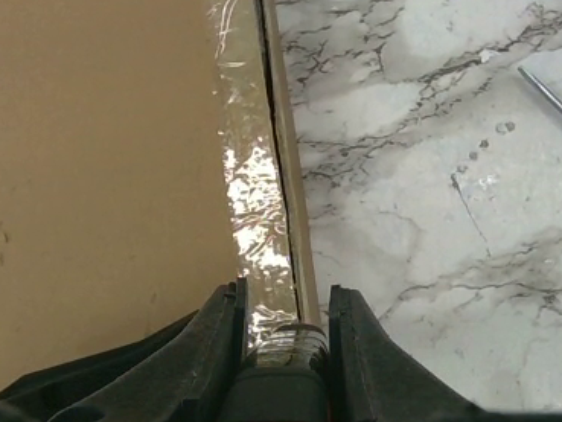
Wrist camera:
Tell me how far into the scene the surface at (98,89) sits, measured from the camera.
[A] 27 cm
[B] 57 cm
A
Guess how far the surface at (376,396) is from the lens.
[A] 8 cm
[B] 13 cm
A
Can you tell how far the surface at (116,72) is from the camera?
[A] 27 cm
[B] 13 cm
[C] 18 cm
A
Find the distance between the surface at (556,247) and the camera.
[A] 8 cm
[B] 15 cm
[C] 5 cm
[D] 28 cm
D
Depth estimate for the surface at (530,276), please.
[A] 14 cm
[B] 28 cm
[C] 56 cm
B
how far the surface at (415,160) from the surface at (98,89)
[A] 64 cm
[B] 15 cm
[C] 39 cm
[D] 25 cm
B
Checking: how far is the surface at (453,194) from the surface at (530,276)?
[A] 2 cm
[B] 5 cm
[C] 3 cm
[D] 10 cm
B
